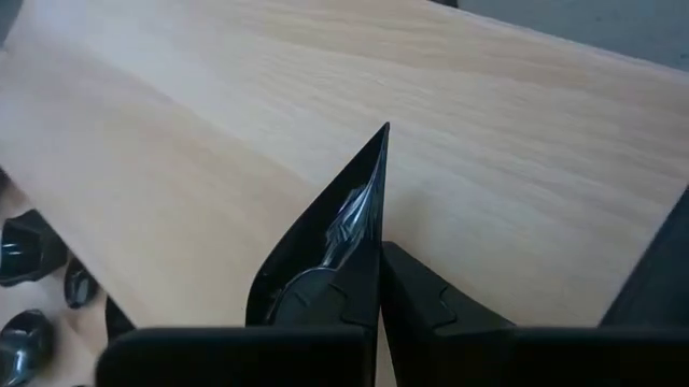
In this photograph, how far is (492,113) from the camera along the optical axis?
123 millimetres

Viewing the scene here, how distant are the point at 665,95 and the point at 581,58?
26mm

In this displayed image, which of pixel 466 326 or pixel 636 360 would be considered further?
pixel 466 326

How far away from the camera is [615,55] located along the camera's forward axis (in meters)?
0.112

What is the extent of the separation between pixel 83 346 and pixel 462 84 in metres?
0.494

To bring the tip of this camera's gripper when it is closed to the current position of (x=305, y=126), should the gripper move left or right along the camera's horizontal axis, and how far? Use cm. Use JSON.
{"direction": "left", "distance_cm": 2.8}

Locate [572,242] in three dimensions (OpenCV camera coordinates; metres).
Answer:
(0.070, 0.014, 0.107)

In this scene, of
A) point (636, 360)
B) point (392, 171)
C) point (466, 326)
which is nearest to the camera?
point (636, 360)

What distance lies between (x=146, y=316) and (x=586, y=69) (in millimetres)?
213

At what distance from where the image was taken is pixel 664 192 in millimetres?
100

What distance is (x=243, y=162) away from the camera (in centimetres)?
16.5

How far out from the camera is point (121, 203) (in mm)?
196

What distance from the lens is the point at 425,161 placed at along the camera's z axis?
0.426 feet

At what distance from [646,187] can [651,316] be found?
1.44 inches

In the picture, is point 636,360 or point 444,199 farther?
point 444,199

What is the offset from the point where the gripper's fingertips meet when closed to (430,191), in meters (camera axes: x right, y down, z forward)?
(0.021, -0.020, 0.018)

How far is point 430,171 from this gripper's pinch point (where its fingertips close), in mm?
40

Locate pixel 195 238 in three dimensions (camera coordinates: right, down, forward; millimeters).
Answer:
(-72, 20, 168)

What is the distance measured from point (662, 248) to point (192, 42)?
0.227 metres

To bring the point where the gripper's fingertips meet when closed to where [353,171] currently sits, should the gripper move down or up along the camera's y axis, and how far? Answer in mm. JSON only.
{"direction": "up", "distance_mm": 26}

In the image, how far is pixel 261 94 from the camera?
16.9cm

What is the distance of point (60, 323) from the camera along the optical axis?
42.6 centimetres

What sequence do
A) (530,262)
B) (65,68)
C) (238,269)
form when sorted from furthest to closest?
(65,68) → (238,269) → (530,262)

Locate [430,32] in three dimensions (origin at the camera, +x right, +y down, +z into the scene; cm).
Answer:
(3.4, -6.5, 13.8)

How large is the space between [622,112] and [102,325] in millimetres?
499

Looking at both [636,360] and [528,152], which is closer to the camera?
[636,360]

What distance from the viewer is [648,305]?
97 mm
